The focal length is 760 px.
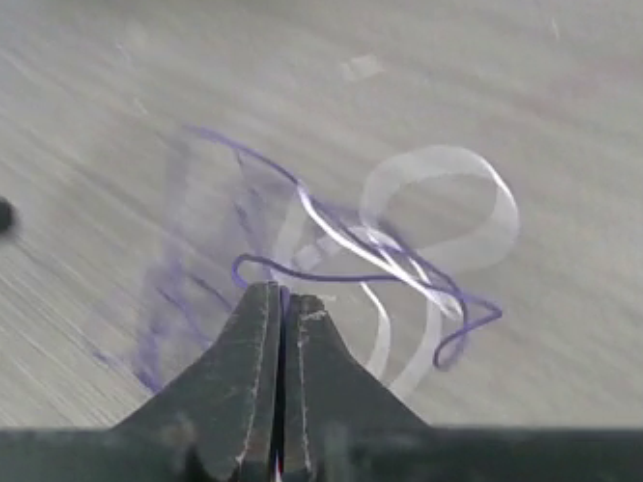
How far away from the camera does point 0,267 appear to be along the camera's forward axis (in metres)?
0.502

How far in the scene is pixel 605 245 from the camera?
36.0cm

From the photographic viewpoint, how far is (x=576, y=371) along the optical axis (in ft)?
1.128

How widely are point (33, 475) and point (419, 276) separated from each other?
361mm

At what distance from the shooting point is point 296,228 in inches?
16.86

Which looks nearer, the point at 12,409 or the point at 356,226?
the point at 356,226

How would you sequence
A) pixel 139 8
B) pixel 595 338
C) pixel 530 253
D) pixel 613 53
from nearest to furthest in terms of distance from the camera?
1. pixel 595 338
2. pixel 530 253
3. pixel 613 53
4. pixel 139 8

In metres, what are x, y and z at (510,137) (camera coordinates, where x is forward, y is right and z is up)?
(0.400, 0.099, 0.055)

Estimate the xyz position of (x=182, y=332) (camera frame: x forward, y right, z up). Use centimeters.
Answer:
(42.8, -7.9, -5.2)

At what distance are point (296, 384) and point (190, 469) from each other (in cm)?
5.5

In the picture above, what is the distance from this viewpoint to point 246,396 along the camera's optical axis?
9.1 cm

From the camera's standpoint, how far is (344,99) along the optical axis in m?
0.450

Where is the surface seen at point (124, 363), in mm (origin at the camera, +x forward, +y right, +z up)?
(435, -114, -71)

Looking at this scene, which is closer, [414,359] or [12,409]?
[414,359]

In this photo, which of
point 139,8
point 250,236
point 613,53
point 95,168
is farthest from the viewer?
point 139,8

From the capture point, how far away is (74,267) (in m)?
0.478

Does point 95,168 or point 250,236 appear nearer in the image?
point 250,236

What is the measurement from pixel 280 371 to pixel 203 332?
32.9 centimetres

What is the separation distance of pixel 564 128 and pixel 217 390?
337 mm

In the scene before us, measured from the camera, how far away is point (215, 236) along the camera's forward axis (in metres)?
0.446

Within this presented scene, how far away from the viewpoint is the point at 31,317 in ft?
1.558

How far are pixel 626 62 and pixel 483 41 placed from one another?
0.078 metres

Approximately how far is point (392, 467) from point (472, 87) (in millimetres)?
406
